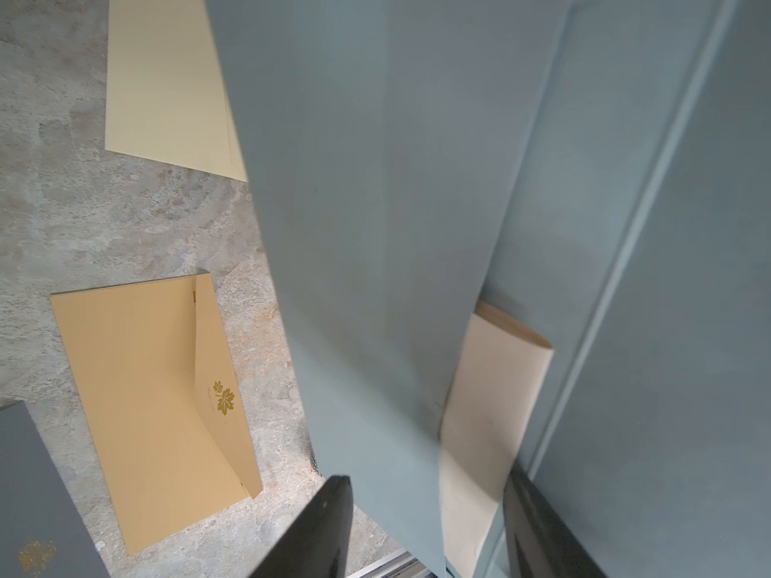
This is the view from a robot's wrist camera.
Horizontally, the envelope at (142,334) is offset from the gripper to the left.
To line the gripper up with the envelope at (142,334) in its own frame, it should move 25 cm left and 6 cm down.
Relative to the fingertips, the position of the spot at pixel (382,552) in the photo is lower.
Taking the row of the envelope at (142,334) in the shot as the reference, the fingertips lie below it.
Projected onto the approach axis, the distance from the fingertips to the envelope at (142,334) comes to 18 cm.
